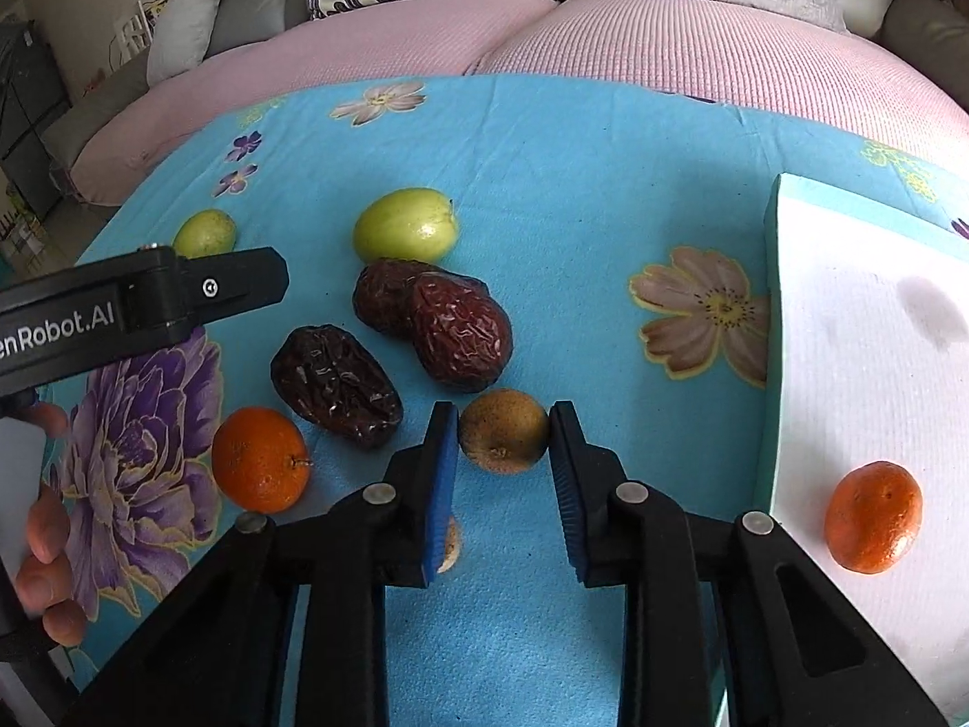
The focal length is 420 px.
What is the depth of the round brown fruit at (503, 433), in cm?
12.2
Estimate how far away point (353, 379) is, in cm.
13.9
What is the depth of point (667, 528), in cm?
6.7
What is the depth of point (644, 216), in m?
0.199
